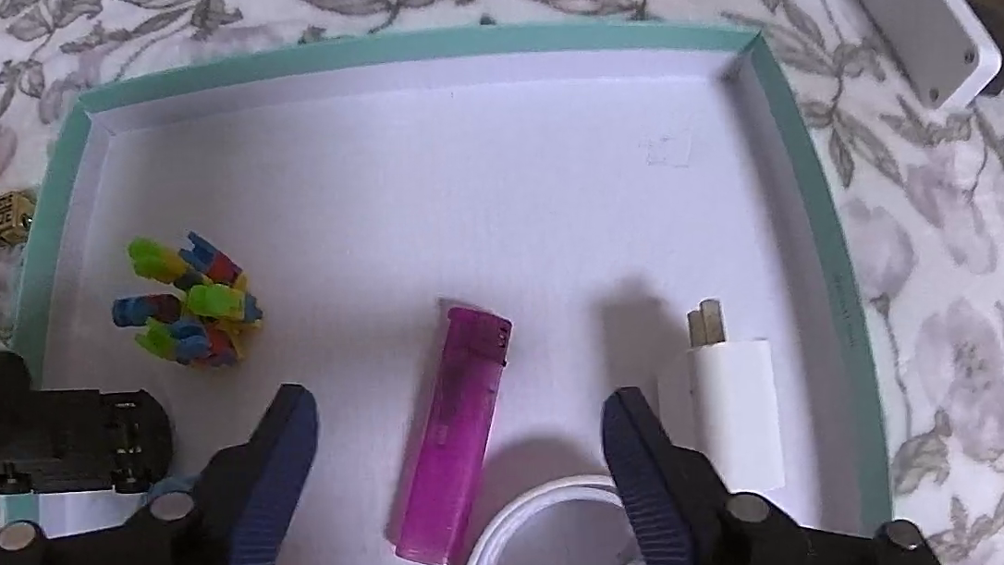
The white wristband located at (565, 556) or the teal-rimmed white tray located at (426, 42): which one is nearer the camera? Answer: the white wristband
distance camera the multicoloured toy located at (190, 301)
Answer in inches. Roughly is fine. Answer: 6 inches
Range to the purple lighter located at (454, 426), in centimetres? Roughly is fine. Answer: 16 centimetres
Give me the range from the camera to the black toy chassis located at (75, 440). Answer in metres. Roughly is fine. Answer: 0.14 metres
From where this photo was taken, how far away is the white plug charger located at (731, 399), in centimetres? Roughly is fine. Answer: 13 centimetres
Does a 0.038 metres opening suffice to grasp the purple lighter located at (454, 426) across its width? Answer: yes
